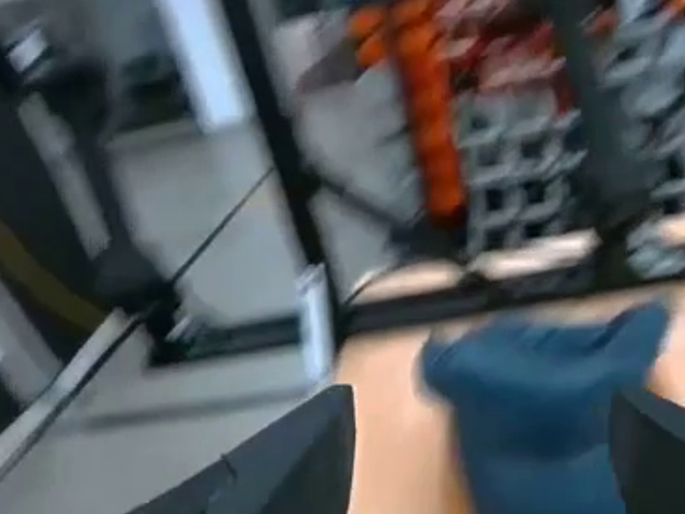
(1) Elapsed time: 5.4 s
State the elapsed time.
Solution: The elapsed time is 5.4 seconds.
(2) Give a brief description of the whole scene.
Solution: A crumpled piece of blue fabric is on or just above a light wood-coloured surface, with two dark gripper fingers at the bottom of the view. Black frame bars run behind it, with orange, red and grey-white objects beyond them. A grey floor and a thin black cable are visible on the left.
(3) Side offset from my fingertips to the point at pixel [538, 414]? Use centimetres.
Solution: Close to 7.1 cm right.
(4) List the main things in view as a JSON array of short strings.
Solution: ["crumpled blue cloth", "light wood-coloured surface", "black frame bars", "dark gripper fingers", "thin black cable", "orange objects in the background", "grey and white objects in the background", "grey floor"]
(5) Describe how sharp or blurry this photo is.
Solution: The photo is very blurry, so fine details are hard to make out.
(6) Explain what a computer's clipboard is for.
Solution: A clipboard temporarily holds copied or cut content so that it can be pasted elsewhere.
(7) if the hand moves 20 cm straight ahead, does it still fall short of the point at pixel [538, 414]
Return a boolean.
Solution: True
